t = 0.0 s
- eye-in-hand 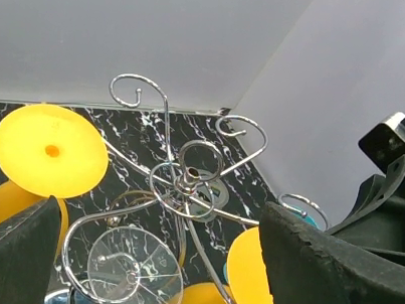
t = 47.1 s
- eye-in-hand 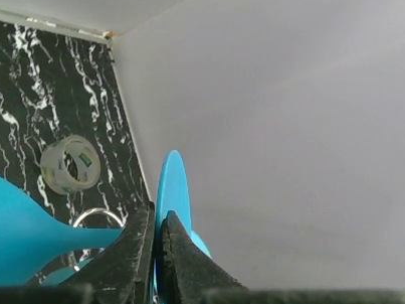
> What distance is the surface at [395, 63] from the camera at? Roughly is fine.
69 cm
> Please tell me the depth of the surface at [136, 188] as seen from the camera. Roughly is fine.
84 cm
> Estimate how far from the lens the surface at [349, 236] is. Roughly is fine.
74 cm
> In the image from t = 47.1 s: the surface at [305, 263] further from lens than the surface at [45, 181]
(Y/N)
Y
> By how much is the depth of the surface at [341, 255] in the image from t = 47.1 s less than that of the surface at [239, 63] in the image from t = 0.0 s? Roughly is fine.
25 cm
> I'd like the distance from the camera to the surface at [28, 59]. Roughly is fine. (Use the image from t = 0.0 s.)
72 cm
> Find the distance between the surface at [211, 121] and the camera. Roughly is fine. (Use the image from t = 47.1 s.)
85 cm
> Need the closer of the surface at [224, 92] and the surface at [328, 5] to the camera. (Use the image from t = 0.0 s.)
the surface at [328, 5]
